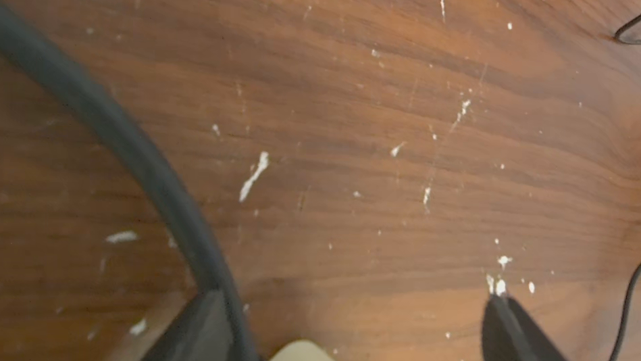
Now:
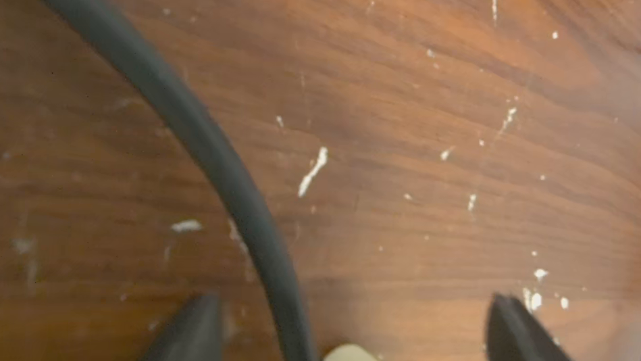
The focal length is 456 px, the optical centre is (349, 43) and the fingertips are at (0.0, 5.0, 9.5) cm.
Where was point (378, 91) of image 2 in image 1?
[320, 94]
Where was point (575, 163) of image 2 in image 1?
[537, 150]
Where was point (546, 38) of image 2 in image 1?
[501, 29]
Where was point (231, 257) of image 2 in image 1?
[170, 265]
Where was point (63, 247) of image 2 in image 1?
out of view
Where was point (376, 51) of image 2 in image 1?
[316, 55]
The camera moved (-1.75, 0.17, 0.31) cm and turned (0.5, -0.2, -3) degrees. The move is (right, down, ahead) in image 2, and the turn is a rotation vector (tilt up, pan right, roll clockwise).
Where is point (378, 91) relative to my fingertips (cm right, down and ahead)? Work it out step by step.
Match in image 1: (320, 94)
Lens distortion: small
With the camera's turn undone = (320, 94) rotated by (-0.5, 0.2, 3) degrees = (319, 96)
Shift in x = 319 - 378 = -59 px
Pixels from centre = 319 - 349 = -30 px
Depth = (focal length * move right - pixels from centre * move ahead) / shift = (456 * (-1.75) - (-30) * 0.31) / (-59) = (-798 - (-9.3)) / (-59) = -788.7 / (-59) = 13.4 cm
Right of the camera = (x - centre x) * depth / focal length = (378 - 349) * 13.4 / 456 = 0.9 cm
Down from the camera = (y - centre y) * depth / focal length = (91 - 43) * 13.4 / 456 = 1.4 cm
Offset = (right, down, depth) - fingertips = (0.9, 1.4, 13.4) - (0.0, 5.0, 9.5) = (0.9, -3.6, 3.9) cm
Would the fingertips close on that exact spot? no
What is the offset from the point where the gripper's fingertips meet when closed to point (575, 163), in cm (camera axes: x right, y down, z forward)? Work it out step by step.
Match in image 1: (537, 150)
Lens distortion: small
With the camera's turn undone = (537, 150) rotated by (-0.5, 0.2, 3) degrees = (533, 164)
Shift in x = 533 - 575 = -42 px
Pixels from centre = 533 - 349 = 184 px
Depth = (focal length * move right - pixels from centre * move ahead) / shift = (456 * (-1.75) - 184 * 0.31) / (-42) = (-798 - 57.04) / (-42) = -855.04 / (-42) = 20.4 cm
Right of the camera: about 10.1 cm
Down from the camera: about 5.0 cm
Offset = (right, down, depth) - fingertips = (10.1, 5.0, 20.4) - (0.0, 5.0, 9.5) = (10.1, 0.0, 10.9) cm
Would the fingertips close on that exact spot? no
